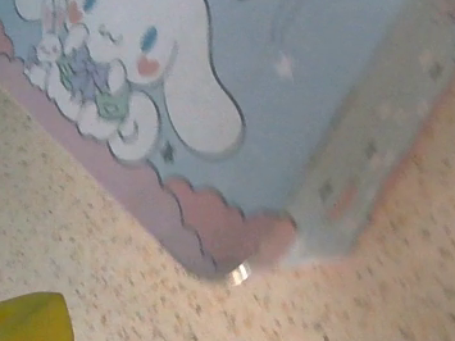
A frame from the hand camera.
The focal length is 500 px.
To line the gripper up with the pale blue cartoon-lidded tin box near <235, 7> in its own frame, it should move 0.015 meters left and 0.042 meters up.
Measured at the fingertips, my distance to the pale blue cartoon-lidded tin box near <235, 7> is 0.083 meters.
